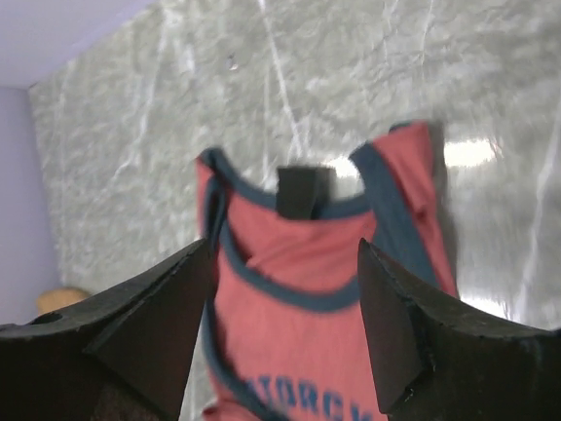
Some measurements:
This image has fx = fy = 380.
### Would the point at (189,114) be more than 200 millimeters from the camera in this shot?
yes

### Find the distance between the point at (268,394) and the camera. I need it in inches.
about 14.1 inches

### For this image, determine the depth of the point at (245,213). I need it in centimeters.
about 34.1 centimeters

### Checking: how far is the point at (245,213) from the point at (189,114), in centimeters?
about 11.8 centimeters

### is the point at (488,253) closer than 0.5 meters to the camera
yes

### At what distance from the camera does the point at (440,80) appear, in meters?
about 0.218 meters

